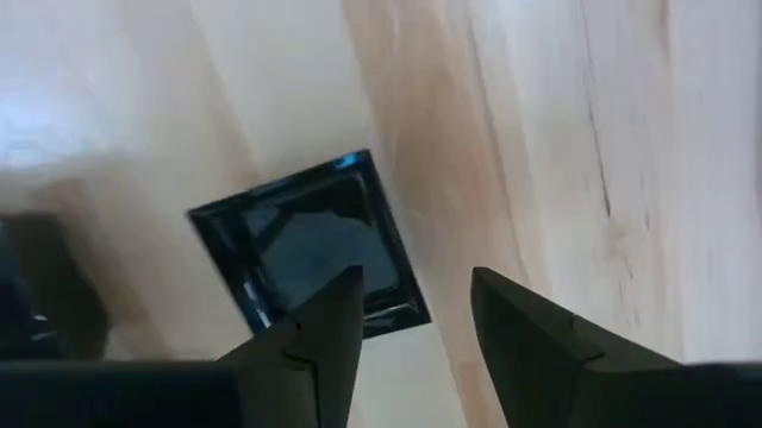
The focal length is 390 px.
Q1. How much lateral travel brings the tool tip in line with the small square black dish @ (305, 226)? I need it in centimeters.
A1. Left: 3.4 cm.

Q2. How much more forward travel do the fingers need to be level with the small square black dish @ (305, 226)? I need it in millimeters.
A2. 15 mm.

